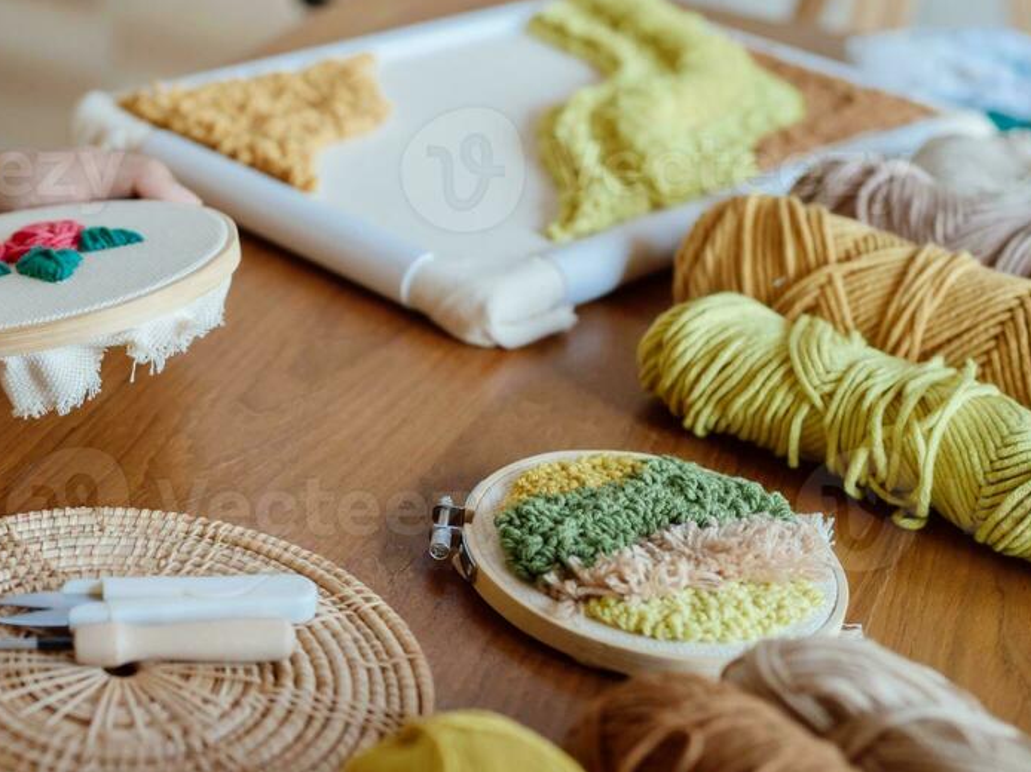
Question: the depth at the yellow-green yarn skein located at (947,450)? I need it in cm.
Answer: about 118.7 cm

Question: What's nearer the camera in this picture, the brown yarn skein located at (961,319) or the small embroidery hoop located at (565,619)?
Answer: the small embroidery hoop

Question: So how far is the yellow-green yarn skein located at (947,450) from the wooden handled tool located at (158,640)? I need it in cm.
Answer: about 42.3 cm

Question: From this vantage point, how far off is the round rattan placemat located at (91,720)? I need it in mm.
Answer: about 1012 mm

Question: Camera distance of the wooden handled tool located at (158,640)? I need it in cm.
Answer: about 104.5 cm

